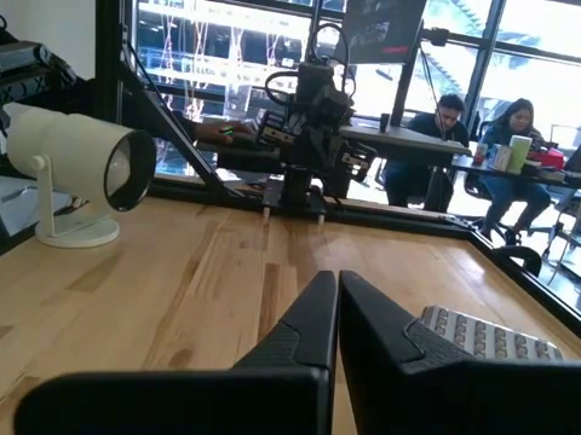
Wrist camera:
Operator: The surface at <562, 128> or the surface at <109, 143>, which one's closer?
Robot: The surface at <109, 143>
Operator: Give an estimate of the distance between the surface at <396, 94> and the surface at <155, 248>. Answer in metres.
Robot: ~1.298 meters
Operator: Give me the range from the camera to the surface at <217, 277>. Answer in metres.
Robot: ~0.496 meters
